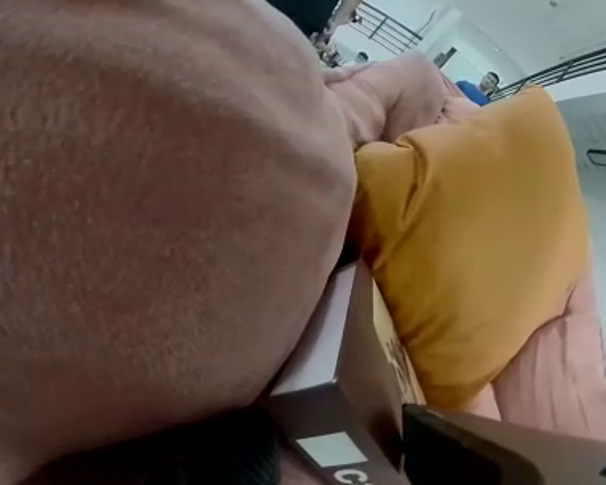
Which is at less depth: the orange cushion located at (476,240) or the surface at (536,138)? The orange cushion located at (476,240)
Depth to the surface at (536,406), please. Approx. 7.6 in
